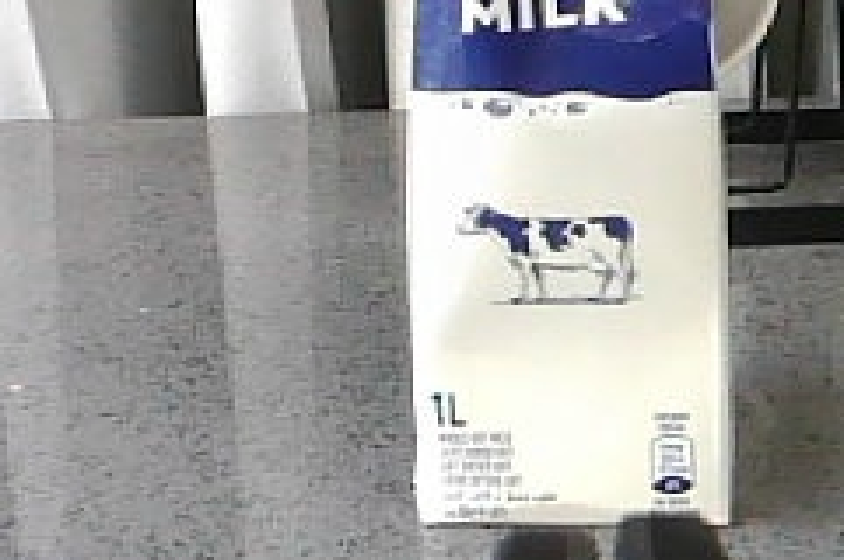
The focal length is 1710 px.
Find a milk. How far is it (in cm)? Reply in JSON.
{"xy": [569, 82], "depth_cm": 36.9}
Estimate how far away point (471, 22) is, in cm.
36.5
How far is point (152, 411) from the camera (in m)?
0.48
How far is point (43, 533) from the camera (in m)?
0.42
